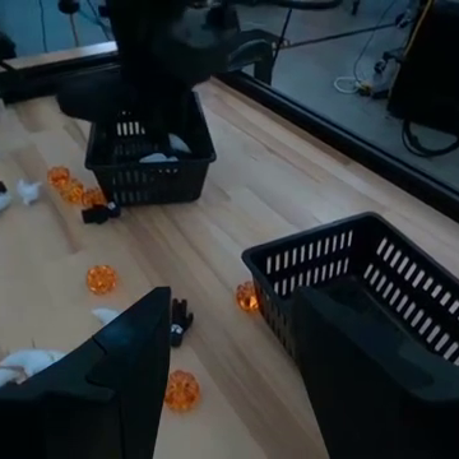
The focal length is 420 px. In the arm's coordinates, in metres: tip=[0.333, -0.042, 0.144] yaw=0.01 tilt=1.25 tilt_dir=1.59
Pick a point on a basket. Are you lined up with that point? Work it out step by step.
Basket: at (137, 184)
Spot straight below the gripper: below the picture
Error right in the picture ≈ -0.066 m
Error up in the picture ≈ 0.240 m
Picture right, in the arm's axes = (cos(yaw), sin(yaw)) = (cos(0.01), sin(0.01)) = (1.000, 0.010)
Picture up, in the arm's axes = (-sin(yaw), cos(yaw)) = (-0.010, 1.000)
Move = error right × picture right + error up × picture up = -0.066 × (1.000, 0.010) + 0.240 × (-0.010, 1.000) = (-0.068, 0.239) m
New position = tip + move = (0.333, -0.042) + (-0.068, 0.239) = (0.265, 0.197) m
Distance to move = √((-0.068)² + 0.239²) = 0.248 m
Lined up (within 0.02 m)? 0.248 ≥ 0.02, so no
